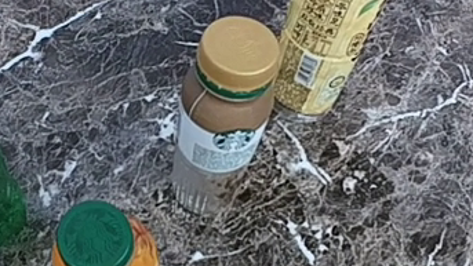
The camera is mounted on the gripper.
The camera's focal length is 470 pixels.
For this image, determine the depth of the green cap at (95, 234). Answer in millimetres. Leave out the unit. 224
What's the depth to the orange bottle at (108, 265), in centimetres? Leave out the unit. 22.0
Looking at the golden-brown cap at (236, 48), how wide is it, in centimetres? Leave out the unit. 3.9
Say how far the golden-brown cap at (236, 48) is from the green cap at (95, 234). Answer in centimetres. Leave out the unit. 11.5
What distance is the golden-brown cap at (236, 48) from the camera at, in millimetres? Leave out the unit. 225
